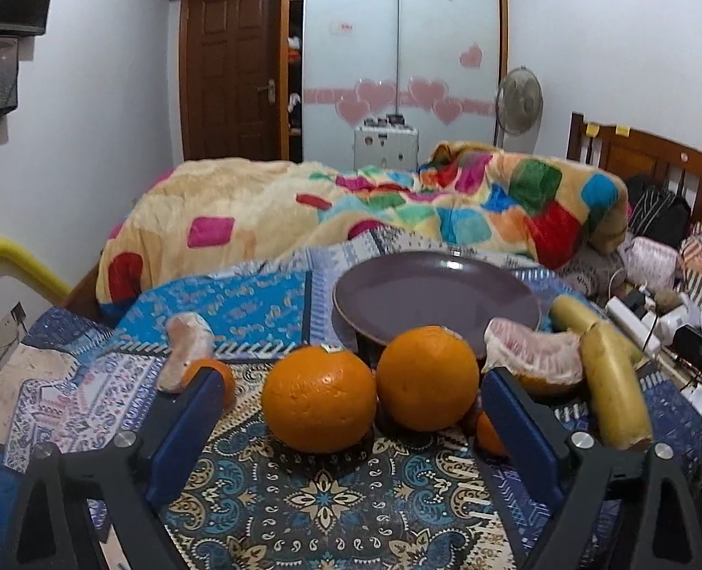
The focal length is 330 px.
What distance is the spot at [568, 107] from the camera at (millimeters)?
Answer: 1341 millimeters.
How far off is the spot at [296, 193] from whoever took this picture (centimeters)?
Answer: 72 centimeters.
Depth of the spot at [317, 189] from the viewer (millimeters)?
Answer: 803 millimeters.
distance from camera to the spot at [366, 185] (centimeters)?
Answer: 100 centimeters.
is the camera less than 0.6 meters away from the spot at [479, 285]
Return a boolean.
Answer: True
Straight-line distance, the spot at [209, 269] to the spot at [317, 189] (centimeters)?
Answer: 38 centimeters.
